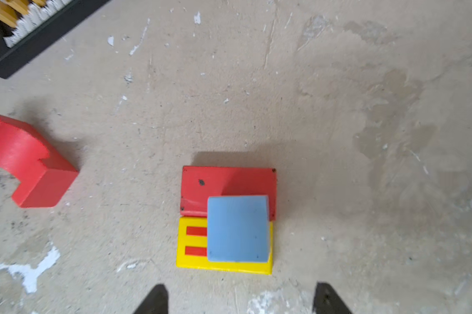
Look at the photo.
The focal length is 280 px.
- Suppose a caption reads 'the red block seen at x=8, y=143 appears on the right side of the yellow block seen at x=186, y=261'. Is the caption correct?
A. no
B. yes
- A
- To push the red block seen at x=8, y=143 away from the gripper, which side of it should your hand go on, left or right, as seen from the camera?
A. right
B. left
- A
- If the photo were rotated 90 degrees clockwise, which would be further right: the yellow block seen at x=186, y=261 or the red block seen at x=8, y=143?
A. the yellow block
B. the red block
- B
